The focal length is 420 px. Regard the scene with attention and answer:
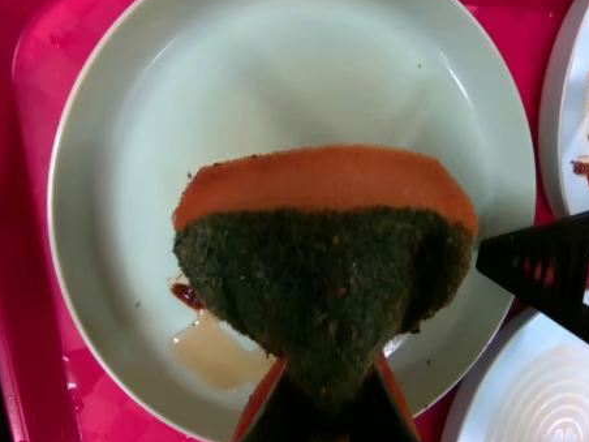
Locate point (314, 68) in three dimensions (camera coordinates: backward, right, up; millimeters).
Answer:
(-161, 8, 58)

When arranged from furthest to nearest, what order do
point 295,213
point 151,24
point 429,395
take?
point 429,395 > point 151,24 > point 295,213

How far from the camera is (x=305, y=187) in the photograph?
0.066m

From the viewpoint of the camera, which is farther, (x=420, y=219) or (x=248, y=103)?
(x=248, y=103)

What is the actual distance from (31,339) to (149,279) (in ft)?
0.125

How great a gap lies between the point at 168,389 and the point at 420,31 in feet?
0.540

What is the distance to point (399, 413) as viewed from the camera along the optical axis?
64 mm

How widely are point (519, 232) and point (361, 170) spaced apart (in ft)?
0.420

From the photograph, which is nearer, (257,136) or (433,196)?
(433,196)

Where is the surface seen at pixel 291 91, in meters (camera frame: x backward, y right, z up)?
(-0.159, -0.001, 0.048)

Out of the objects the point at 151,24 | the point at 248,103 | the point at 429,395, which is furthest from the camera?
the point at 429,395

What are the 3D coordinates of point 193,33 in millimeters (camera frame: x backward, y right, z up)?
(-143, -33, 62)

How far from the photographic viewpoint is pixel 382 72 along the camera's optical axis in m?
0.170

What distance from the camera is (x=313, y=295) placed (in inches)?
2.54

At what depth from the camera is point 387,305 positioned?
6.5 cm

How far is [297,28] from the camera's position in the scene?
6.16 inches

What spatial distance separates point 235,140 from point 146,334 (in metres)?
0.074

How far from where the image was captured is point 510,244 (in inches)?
6.60

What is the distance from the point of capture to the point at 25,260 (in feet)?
0.456

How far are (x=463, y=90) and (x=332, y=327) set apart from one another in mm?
148

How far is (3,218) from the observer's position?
13.3 cm

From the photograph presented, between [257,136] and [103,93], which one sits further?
[257,136]

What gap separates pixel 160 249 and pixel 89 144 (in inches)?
1.61
